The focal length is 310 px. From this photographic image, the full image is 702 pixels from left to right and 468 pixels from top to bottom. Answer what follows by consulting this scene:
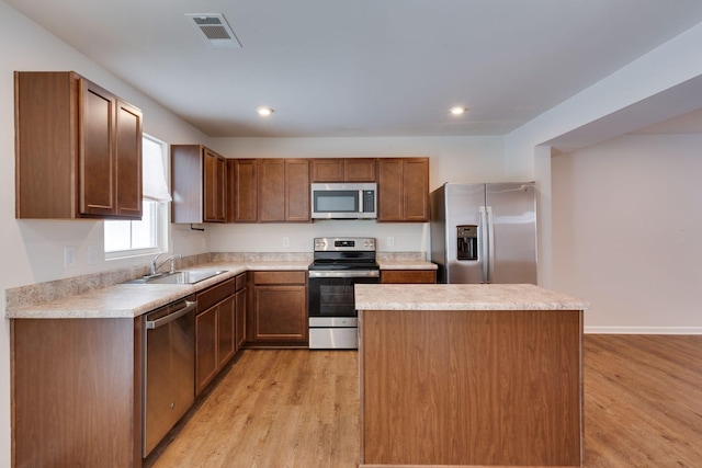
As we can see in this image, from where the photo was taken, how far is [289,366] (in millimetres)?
3074

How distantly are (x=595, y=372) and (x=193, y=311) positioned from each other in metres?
3.53

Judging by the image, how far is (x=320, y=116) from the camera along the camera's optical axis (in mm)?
3242

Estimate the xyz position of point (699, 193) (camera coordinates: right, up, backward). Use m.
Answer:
(4.26, 0.50, -3.80)

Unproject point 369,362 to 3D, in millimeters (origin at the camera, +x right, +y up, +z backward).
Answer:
(98, -695, -1684)

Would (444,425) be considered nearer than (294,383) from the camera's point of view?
Yes

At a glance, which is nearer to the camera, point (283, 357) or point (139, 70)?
point (139, 70)

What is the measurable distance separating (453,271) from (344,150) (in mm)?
2039

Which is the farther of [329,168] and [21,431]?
[329,168]

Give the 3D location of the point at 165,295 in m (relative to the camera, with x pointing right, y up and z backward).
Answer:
(-1.15, -0.38, -1.92)

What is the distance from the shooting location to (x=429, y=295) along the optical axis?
178 cm

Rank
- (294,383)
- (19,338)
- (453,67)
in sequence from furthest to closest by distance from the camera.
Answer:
(294,383) → (453,67) → (19,338)

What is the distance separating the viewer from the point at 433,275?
345 cm

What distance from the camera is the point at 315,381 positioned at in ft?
9.05

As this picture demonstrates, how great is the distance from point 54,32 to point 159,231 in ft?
5.41

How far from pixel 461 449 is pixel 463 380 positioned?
14.7 inches

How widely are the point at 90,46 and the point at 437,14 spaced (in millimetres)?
2161

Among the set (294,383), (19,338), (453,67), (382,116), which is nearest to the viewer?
(19,338)

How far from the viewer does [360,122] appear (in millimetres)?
3430

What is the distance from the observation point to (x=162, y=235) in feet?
9.85

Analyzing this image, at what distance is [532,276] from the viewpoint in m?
3.17

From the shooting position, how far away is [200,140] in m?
3.76

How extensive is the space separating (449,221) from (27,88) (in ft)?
10.6
